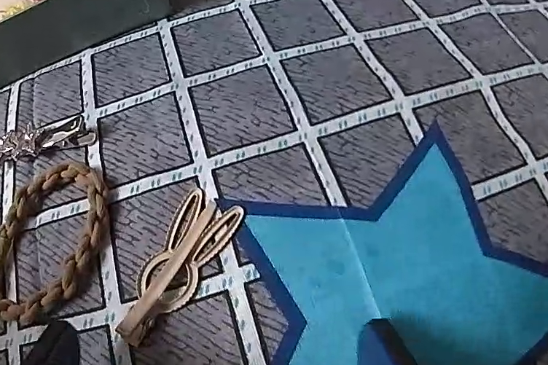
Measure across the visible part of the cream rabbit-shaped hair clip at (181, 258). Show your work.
Actual span ≈ 5.2 cm
Endpoints: (127, 340), (215, 207)
Span in the image = √((215 − 127)² + (340 − 207)²) = 159 px
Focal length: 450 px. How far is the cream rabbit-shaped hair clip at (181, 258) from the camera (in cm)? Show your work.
Distance from the camera = focal length × actual span ÷ span in the image = 450 × 5.2 ÷ 159 = 14.7 cm
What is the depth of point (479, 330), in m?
0.115
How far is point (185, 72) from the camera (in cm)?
18.1
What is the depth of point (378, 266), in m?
0.130
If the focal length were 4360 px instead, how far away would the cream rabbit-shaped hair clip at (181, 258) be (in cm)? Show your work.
Distance from the camera = focal length × actual span ÷ span in the image = 4360 × 5.2 ÷ 159 = 142.6 cm
